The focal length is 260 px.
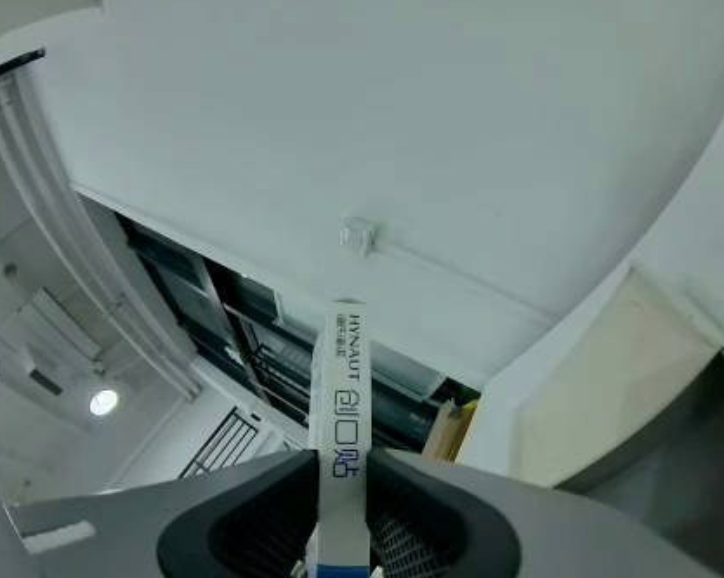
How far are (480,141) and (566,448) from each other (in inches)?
18.93

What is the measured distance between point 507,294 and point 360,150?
46.5 centimetres

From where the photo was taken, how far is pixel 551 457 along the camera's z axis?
18.6 centimetres

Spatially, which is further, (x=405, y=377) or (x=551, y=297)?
(x=405, y=377)

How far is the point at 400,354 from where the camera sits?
154.1cm

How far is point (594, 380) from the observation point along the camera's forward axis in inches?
7.47

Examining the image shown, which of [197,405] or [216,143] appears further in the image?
[197,405]

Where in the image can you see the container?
(710, 474)

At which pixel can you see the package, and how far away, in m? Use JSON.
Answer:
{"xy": [344, 387], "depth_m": 0.106}

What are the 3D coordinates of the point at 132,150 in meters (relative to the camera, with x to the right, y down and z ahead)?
(-1.071, -0.695, 0.964)

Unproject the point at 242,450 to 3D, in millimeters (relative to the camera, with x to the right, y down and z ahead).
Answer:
(-1825, 2418, 3345)

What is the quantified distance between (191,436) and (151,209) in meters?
3.850

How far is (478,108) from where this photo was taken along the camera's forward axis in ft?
1.320

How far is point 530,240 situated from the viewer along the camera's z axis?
48.8 centimetres

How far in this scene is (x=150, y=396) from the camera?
3.493 meters

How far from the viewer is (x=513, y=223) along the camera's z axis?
48.9cm

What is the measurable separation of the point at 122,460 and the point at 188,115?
198.68 inches

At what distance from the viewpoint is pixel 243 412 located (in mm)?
3705

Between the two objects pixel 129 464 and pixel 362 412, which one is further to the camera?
pixel 129 464
